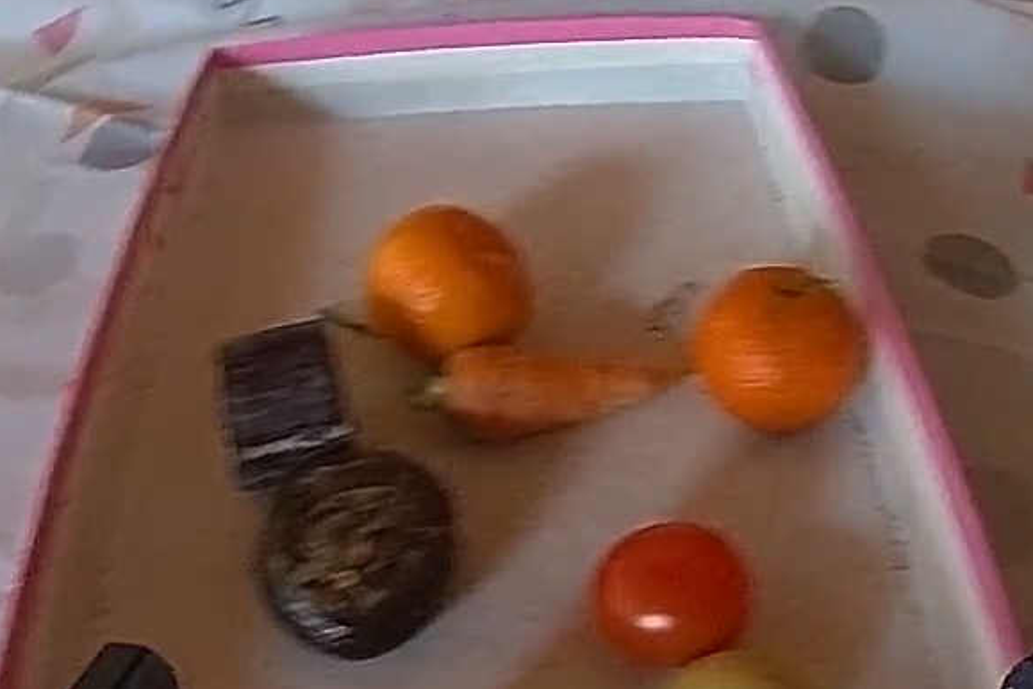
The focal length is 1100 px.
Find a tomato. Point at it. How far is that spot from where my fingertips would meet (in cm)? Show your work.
Where the fingertips would meet: at (585, 630), depth ≈ 13.1 cm
Tomato: at (669, 586), depth ≈ 20.6 cm
Forward = object depth - fingertip depth = 20.6 - 13.1 = 7.5 cm
Right of the fingertips ≈ 1.6 cm
Down from the fingertips ≈ 1.1 cm
Distance = √(forward² + right² + down²) = √(7.5² + 1.6² + 1.1²) = 7.7 cm
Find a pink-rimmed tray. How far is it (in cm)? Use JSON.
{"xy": [650, 159], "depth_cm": 34.4}
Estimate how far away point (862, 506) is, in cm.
24.6
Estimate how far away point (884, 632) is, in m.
0.222
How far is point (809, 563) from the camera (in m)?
0.235
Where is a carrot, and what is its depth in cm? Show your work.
Pixel: (502, 393)
Edges: (414, 392), (657, 392)
Size in the image = 657 - 414 = 243 px
Actual size ≈ 5.8 cm
Distance = focal length · actual size / size in the image = 1100 · 5.8 / 243 = 26.3 cm
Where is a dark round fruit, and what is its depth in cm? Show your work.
Pixel: (363, 538)
Edges: (257, 556), (452, 556)
Size in the image = 452 - 257 = 195 px
Actual size ≈ 3.9 cm
Distance = focal length · actual size / size in the image = 1100 · 3.9 / 195 = 22.0 cm
